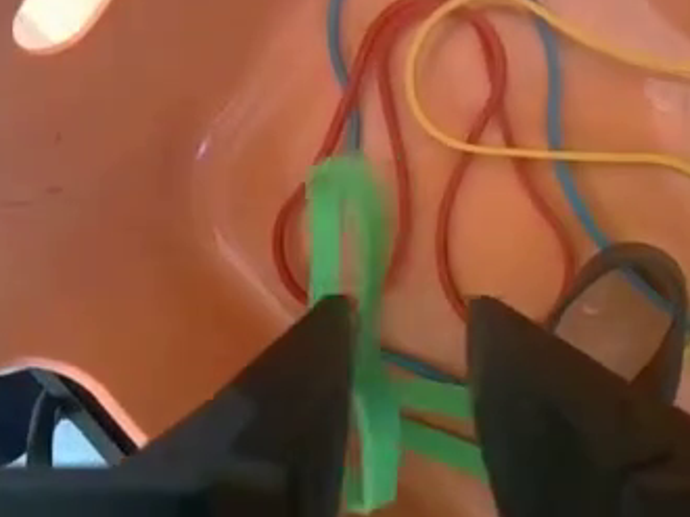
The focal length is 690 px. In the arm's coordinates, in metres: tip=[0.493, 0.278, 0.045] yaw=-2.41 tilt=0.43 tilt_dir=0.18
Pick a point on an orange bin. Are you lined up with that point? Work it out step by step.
Orange bin: at (70, 174)
Going straight down, the gripper lands at: (461, 270)
Error right in the picture ≈ -0.064 m
Error up in the picture ≈ 0.021 m
Picture right, in the arm's axes = (cos(yaw), sin(yaw)) = (cos(-2.41), sin(-2.41)) = (-0.744, -0.668)
Picture up, in the arm's axes = (-sin(yaw), cos(yaw)) = (0.668, -0.744)
Move = error right × picture right + error up × picture up = -0.064 × (-0.744, -0.668) + 0.021 × (0.668, -0.744) = (0.062, 0.027) m
Target = tip + move = (0.493, 0.278) + (0.062, 0.027) = (0.555, 0.305) m
Length of the move = √(0.062² + 0.027²) = 0.068 m
Lined up (within 0.02 m)? 0.068 ≥ 0.02, so no
